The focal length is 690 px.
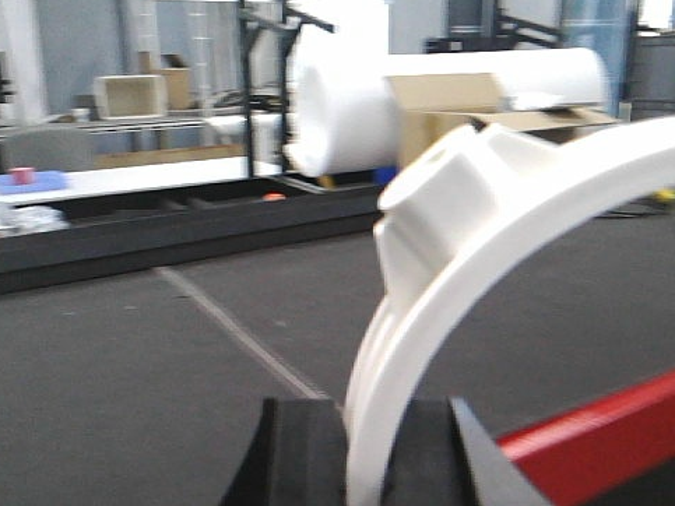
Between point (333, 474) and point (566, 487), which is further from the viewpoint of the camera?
point (566, 487)

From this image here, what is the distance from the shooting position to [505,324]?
1032mm

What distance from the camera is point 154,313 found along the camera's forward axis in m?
1.159

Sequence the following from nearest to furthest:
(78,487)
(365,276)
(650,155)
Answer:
(650,155) → (78,487) → (365,276)

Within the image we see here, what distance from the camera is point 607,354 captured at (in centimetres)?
92.1

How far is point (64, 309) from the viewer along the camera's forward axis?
119.7cm

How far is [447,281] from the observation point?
97 mm

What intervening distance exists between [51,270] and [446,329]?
1320mm

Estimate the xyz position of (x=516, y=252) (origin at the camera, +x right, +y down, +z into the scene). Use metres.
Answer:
(0.025, 0.000, 0.095)

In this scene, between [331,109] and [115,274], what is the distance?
0.787 m

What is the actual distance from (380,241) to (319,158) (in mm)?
1890

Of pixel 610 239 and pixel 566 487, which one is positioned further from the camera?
pixel 610 239

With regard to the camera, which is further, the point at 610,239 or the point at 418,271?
the point at 610,239

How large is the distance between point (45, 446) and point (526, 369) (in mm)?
578

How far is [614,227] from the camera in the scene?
5.088 ft

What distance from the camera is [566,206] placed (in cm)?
9.3

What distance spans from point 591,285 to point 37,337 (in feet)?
2.963

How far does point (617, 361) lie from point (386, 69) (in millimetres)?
1184

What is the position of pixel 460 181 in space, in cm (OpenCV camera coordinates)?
(1.8, -1.0, 9.8)

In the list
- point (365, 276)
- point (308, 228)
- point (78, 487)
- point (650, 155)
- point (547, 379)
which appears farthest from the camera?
point (308, 228)

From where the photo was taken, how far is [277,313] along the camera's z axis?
1126mm

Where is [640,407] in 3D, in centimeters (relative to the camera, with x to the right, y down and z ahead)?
(35.0, 17.9, 79.2)

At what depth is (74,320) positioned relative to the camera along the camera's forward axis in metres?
1.142
